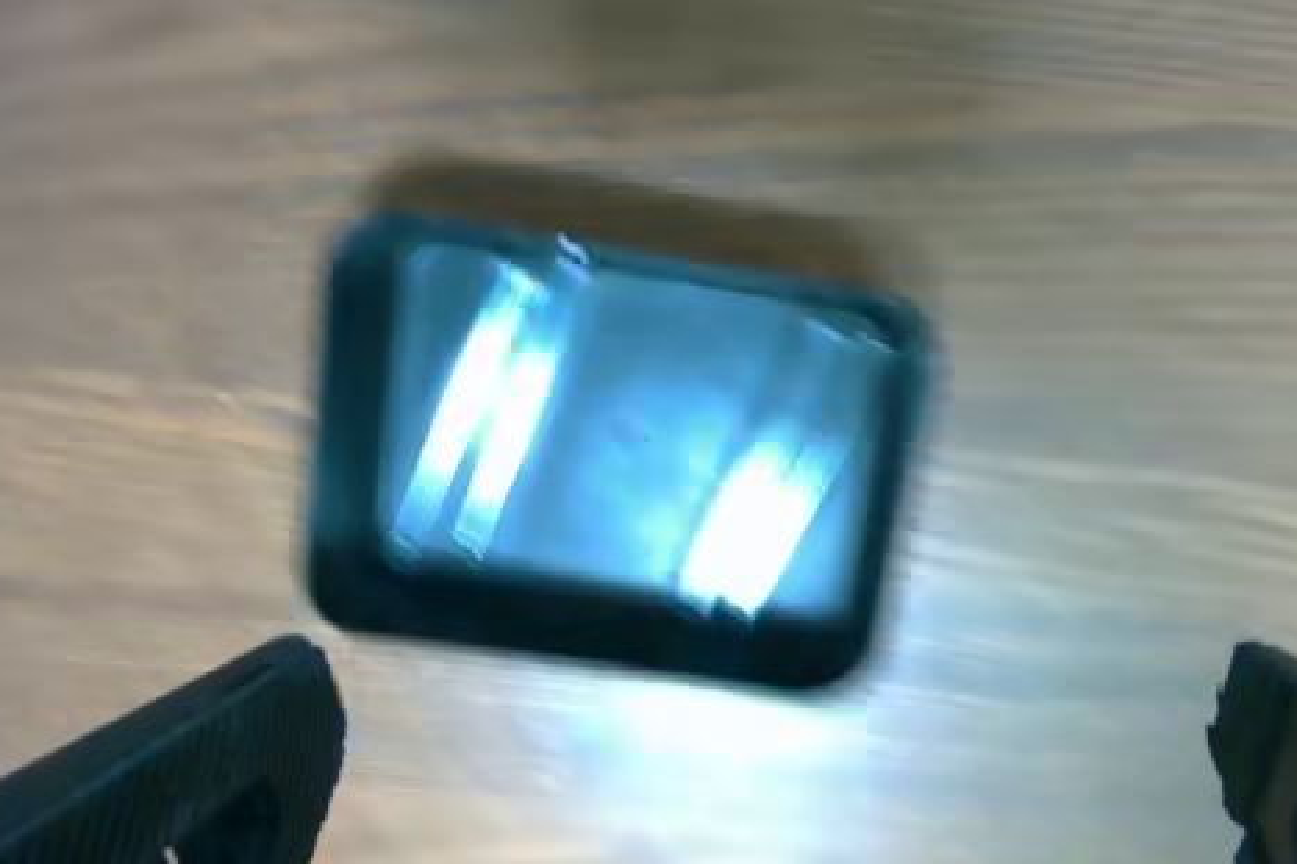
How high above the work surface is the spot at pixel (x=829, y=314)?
0mm.

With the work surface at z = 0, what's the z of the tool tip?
210mm.

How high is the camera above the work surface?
302mm.

